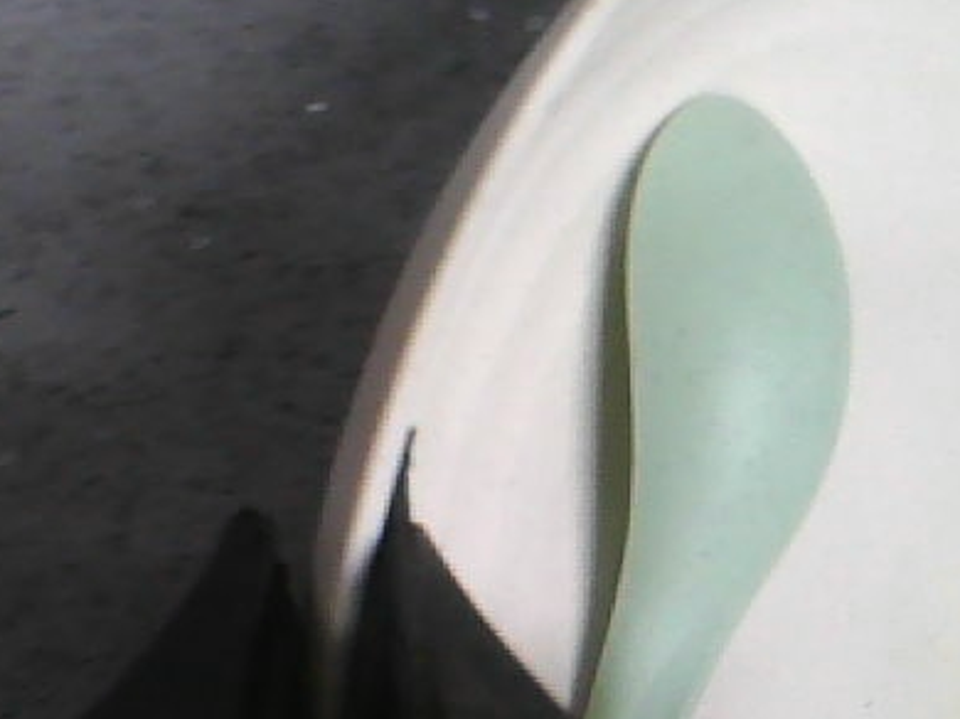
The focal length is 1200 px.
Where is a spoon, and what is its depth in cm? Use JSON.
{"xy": [739, 311], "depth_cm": 16.5}
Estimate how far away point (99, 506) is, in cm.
20.3
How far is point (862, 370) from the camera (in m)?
0.19
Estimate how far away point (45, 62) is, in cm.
20.9
